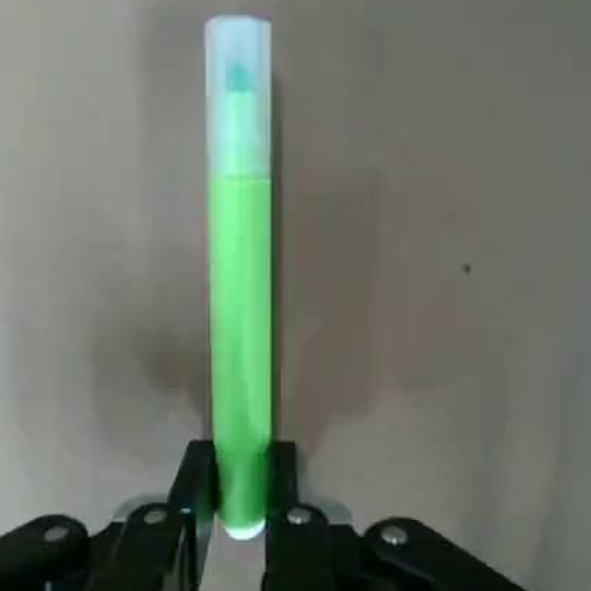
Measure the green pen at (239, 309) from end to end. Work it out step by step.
Real span ≈ 12.4 cm
Edges: (237, 16), (242, 539)
Apparent span = sqrt((242 - 237)^2 + (539 - 16)^2) = 523 px
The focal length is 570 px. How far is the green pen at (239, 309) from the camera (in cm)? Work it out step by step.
Depth = focal length * real span / apparent span = 570 * 12.4 / 523 = 13.5 cm
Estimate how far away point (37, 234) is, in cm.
15.4
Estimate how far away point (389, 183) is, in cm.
14.6
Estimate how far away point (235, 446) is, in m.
0.137
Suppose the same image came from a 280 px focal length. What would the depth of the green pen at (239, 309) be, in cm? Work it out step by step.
Depth = focal length * real span / apparent span = 280 * 12.4 / 523 = 6.6 cm
